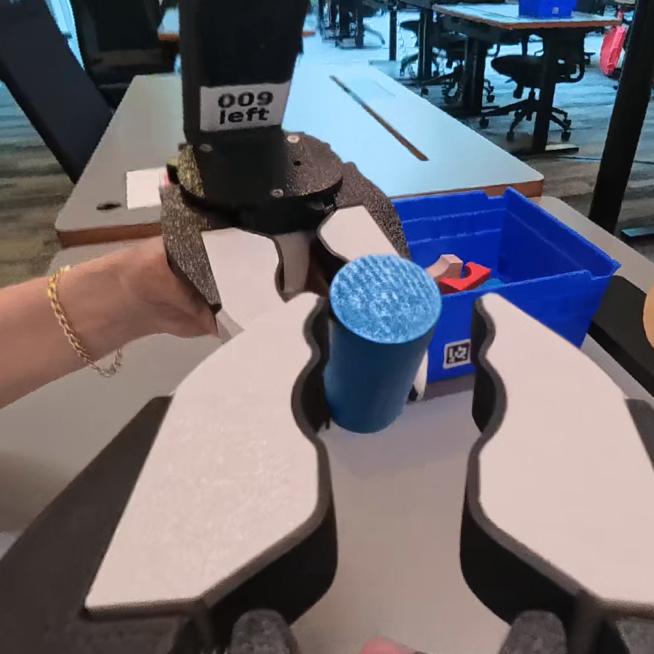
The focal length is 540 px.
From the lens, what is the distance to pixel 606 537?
0.214 ft

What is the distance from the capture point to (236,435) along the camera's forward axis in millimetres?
88

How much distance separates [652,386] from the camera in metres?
0.483

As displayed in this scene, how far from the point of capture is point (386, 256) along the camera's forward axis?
13.8cm

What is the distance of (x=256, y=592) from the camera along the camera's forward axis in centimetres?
6.8

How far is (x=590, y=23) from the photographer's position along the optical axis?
9.655 feet

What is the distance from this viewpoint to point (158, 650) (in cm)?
6.1

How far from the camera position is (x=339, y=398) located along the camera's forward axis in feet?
0.568

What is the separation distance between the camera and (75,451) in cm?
46.4
